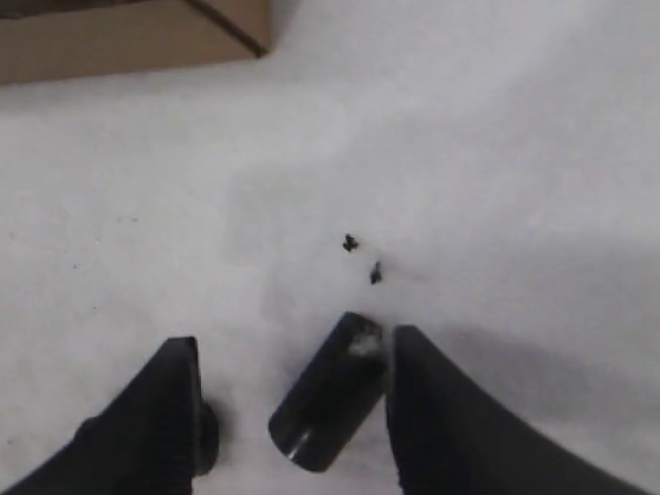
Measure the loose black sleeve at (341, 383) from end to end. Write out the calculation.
True size ≈ 3.6 cm
Edge pixels: (289, 458), (382, 327)
Size in the image = √((382 − 289)² + (458 − 327)²) = 161 px
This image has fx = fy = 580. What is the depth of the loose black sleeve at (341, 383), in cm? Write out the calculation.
Depth = focal length × true size ÷ size in the image = 580 × 3.6 ÷ 161 = 13.0 cm
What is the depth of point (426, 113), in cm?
13.4
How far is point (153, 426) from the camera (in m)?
0.09
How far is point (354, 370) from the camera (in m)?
0.13
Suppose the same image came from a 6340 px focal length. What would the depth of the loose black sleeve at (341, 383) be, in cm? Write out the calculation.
Depth = focal length × true size ÷ size in the image = 6340 × 3.6 ÷ 161 = 141.8 cm
